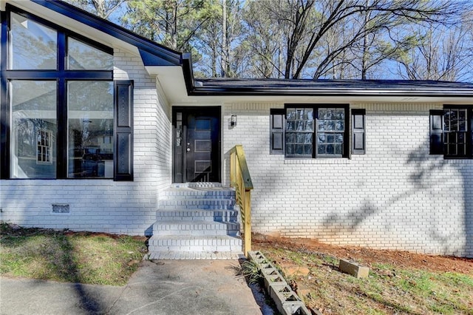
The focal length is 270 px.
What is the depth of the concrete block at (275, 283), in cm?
295.3
